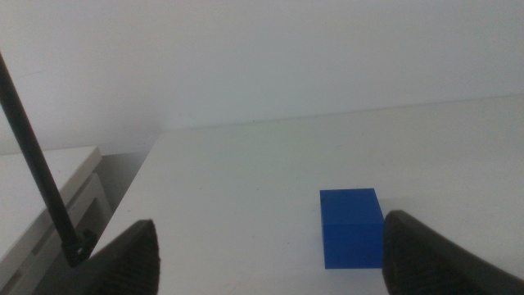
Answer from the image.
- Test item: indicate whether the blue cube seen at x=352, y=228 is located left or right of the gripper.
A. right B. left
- A.
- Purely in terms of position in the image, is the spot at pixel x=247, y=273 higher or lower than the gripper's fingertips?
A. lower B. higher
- A.
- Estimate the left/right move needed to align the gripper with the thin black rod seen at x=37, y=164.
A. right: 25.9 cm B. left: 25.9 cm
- B.
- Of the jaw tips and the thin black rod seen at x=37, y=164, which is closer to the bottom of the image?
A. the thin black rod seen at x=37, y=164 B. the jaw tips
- B.
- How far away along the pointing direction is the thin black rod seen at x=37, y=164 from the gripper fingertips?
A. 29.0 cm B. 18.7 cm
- A.
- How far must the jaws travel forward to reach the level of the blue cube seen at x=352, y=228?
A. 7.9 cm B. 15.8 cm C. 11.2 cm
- B.
